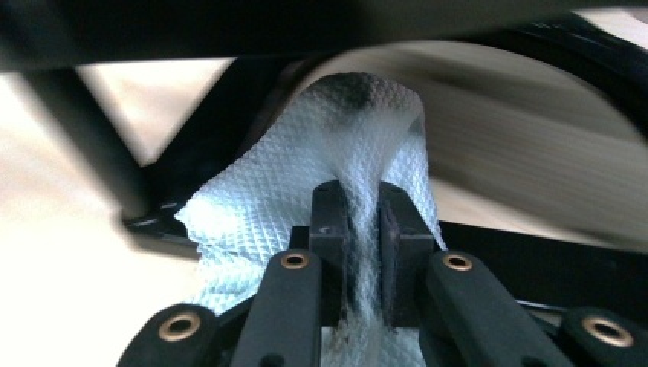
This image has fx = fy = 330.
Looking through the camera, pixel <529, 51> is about 22 cm away.
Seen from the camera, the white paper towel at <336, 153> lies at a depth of 10 cm.
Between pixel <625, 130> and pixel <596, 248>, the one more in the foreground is pixel <596, 248>.
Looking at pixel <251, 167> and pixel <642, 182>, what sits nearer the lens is pixel <251, 167>.
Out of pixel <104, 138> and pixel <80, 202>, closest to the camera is pixel <104, 138>.
